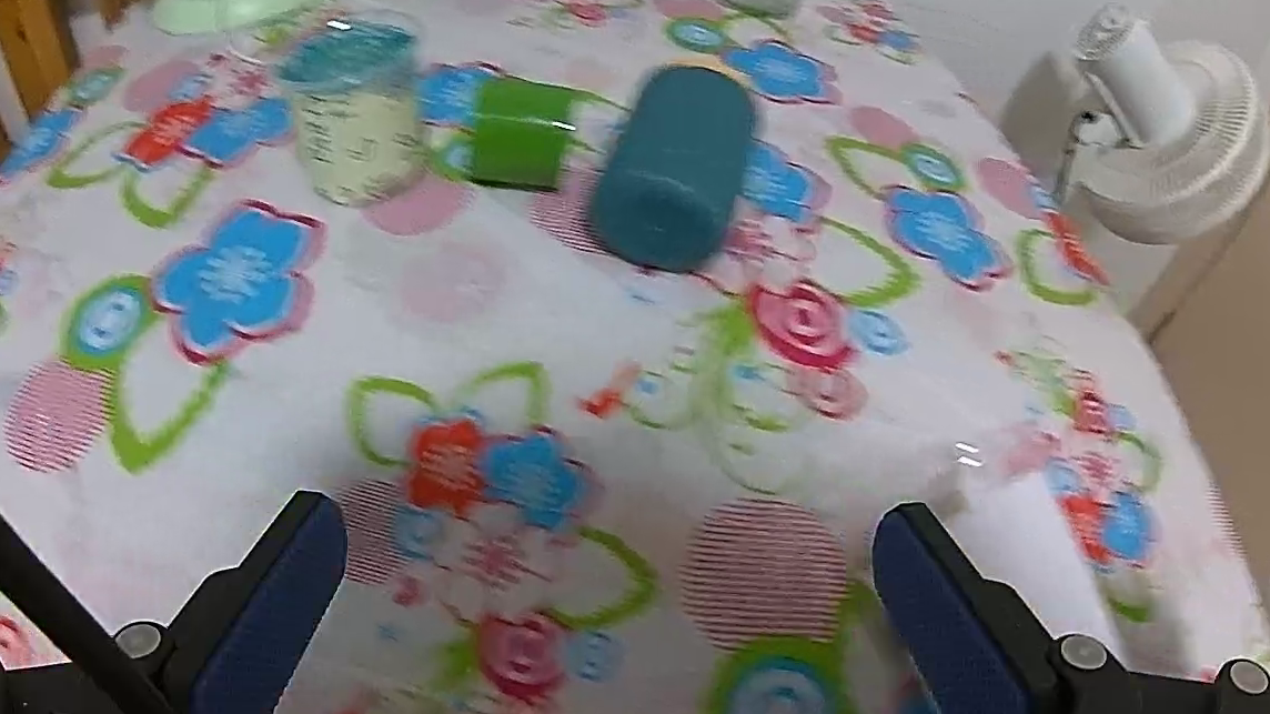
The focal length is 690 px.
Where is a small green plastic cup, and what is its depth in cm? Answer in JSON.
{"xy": [520, 133], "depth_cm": 30.5}
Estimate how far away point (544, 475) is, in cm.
23.7
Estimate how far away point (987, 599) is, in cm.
7.9
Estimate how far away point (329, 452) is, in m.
0.232
